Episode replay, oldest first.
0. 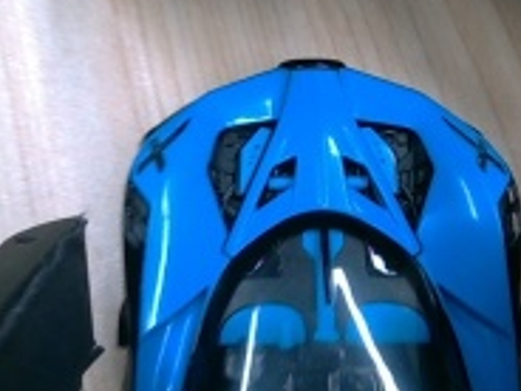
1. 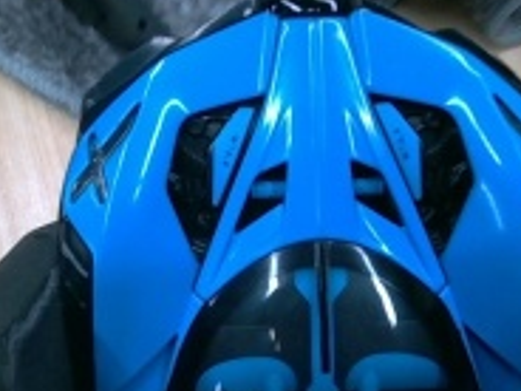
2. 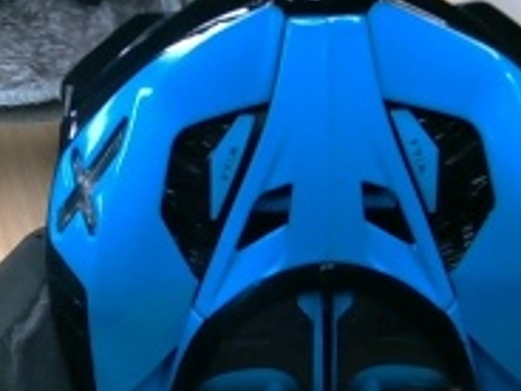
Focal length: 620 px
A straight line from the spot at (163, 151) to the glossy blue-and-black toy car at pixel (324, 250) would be 2.1 centimeters long.
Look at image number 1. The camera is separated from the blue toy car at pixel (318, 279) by 7.0 centimeters.
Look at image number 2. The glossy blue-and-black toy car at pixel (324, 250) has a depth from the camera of 6.9 centimeters.
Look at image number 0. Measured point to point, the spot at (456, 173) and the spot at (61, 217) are 7.9 centimeters apart.
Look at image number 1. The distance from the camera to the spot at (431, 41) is 7.4 centimeters.
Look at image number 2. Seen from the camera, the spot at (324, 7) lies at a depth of 6.6 centimeters.
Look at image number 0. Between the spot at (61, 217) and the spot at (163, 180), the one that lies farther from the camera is the spot at (61, 217).
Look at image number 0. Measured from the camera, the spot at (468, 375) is 8.2 centimeters away.
